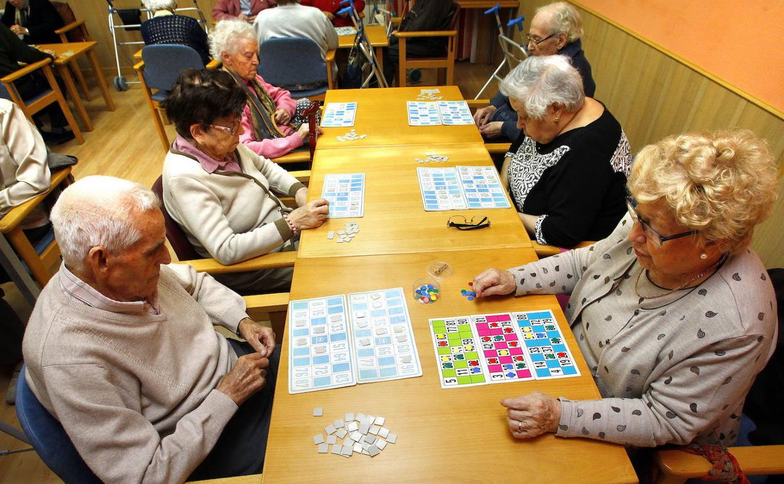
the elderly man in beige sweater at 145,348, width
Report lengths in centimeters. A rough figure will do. About 43 centimeters, judging by the image.
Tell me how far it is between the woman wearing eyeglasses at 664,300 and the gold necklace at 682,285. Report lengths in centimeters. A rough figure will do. Somewhere around 4 centimeters.
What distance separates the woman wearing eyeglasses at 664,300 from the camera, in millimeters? Its depth is about 984 millimeters.
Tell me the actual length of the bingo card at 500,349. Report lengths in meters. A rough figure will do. I'd guess 0.29 meters.
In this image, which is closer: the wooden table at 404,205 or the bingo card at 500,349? The bingo card is nearer the lens.
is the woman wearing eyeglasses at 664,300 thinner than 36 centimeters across nope
